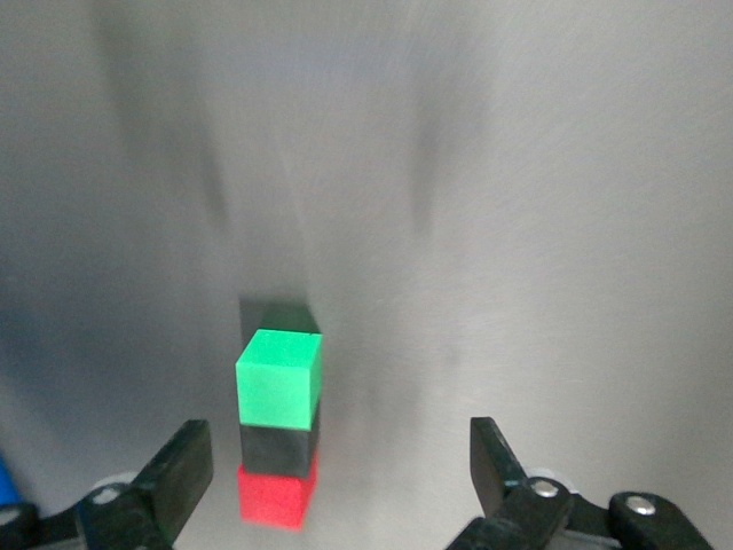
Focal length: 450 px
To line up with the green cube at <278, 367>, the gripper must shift left.
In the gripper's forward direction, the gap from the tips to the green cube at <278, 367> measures 0.028 metres.
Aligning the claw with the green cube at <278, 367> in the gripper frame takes 0.029 metres to the left and 0.022 metres up.
